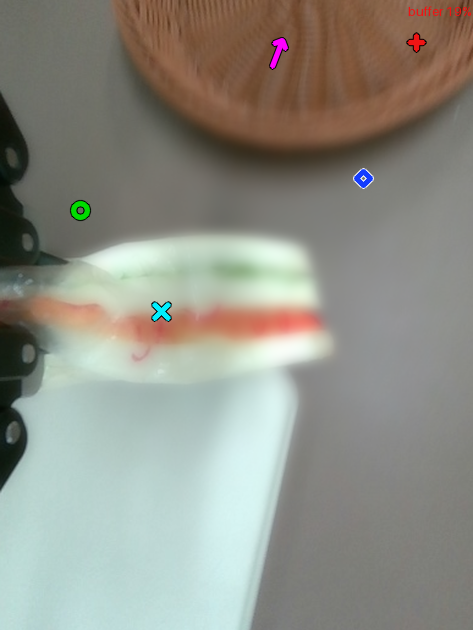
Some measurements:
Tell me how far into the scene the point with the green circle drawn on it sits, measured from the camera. 409 millimeters
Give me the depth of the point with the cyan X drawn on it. 152 millimeters
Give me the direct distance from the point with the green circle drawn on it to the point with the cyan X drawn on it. 294 millimeters
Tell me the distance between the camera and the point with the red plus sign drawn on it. 359 millimeters
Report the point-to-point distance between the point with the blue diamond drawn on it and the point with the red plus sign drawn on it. 99 millimeters
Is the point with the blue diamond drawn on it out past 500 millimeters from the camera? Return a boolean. false
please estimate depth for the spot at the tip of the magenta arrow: 377 millimeters
